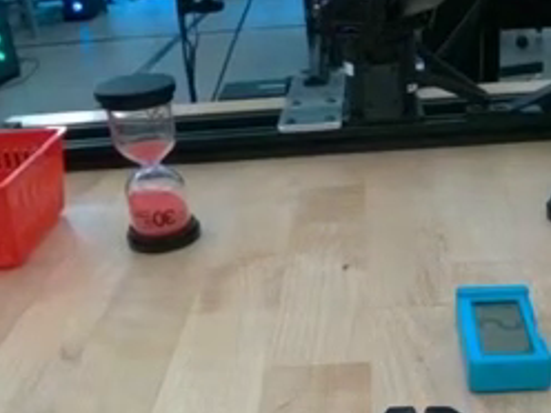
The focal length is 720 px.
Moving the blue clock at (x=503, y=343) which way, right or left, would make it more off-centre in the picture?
right
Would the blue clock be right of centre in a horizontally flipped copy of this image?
no
